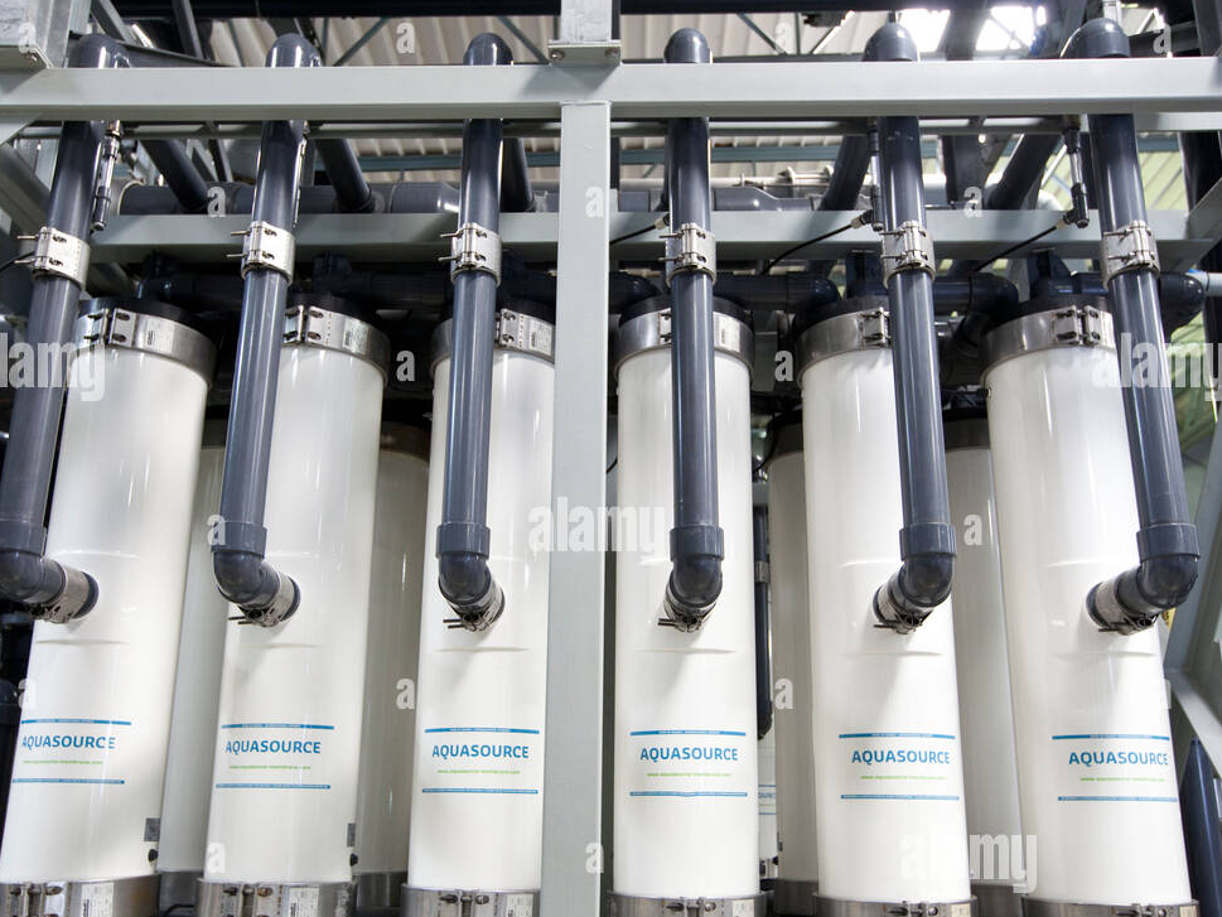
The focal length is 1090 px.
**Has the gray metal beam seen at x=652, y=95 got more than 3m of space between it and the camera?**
No

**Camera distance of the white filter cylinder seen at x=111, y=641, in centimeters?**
222.7cm, roughly.

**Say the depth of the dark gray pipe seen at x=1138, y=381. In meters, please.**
Around 2.090m.

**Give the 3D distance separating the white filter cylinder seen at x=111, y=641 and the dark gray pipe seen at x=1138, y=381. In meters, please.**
~2.096m

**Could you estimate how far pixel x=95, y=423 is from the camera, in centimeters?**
That's 230.8cm.

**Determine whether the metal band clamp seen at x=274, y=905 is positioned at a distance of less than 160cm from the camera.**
No

